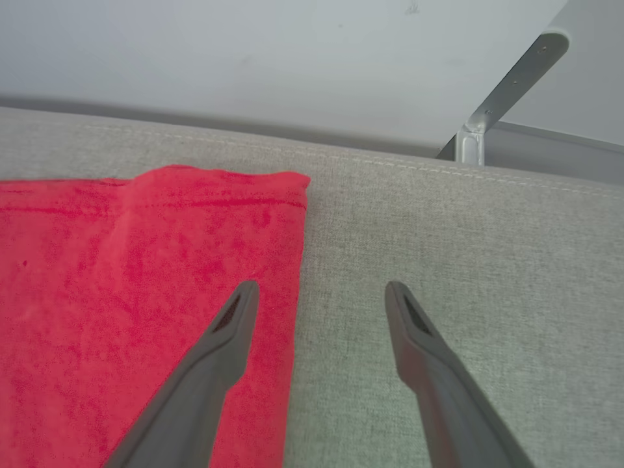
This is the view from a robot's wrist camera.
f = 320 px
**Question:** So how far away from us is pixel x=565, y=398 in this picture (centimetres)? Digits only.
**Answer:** 15.3

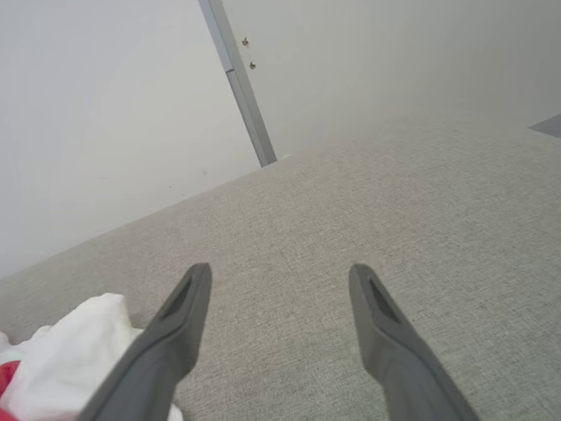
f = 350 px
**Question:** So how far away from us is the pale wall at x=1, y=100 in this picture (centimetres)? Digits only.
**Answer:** 48.5

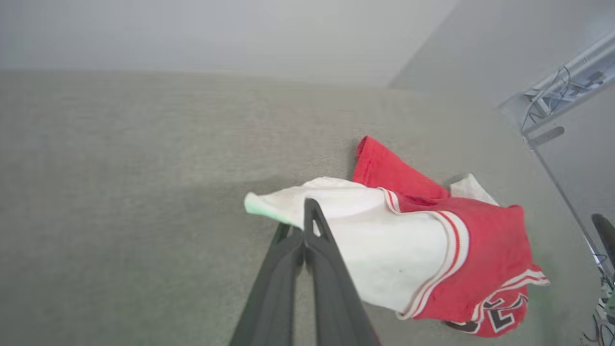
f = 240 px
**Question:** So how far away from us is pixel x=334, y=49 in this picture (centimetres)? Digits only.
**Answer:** 46.4

